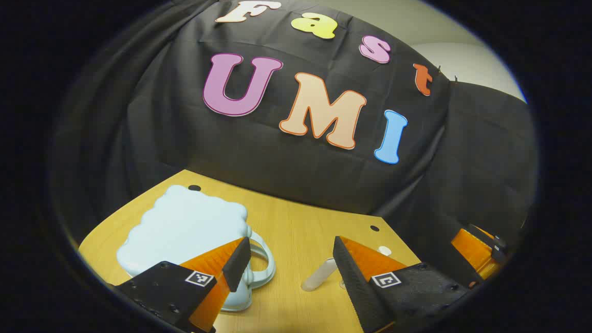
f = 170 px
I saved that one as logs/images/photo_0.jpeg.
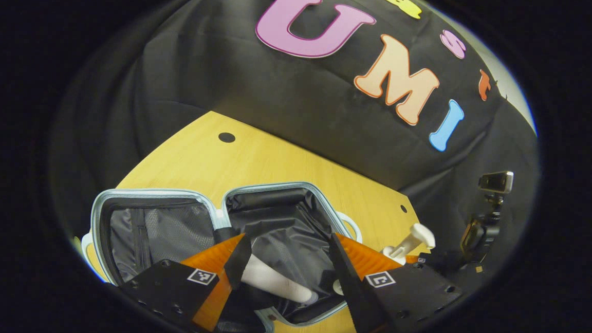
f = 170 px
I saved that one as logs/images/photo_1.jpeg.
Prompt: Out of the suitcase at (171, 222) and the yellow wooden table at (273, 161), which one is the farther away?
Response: The yellow wooden table.

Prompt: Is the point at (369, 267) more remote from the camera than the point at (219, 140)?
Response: Nope.

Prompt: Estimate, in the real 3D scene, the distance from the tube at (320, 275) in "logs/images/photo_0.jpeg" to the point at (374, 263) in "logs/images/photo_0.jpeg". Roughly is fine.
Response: 22 cm.

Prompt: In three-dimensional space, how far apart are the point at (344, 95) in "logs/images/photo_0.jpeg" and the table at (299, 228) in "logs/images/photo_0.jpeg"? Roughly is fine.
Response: 62 cm.

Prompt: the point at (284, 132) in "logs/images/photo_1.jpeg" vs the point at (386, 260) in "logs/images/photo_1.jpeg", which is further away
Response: The point at (284, 132) in "logs/images/photo_1.jpeg".

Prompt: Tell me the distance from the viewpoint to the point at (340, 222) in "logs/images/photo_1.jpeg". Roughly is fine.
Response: 32 cm.

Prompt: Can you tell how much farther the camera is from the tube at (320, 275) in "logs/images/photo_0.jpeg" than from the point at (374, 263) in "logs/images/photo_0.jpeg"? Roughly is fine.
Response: 16 cm.

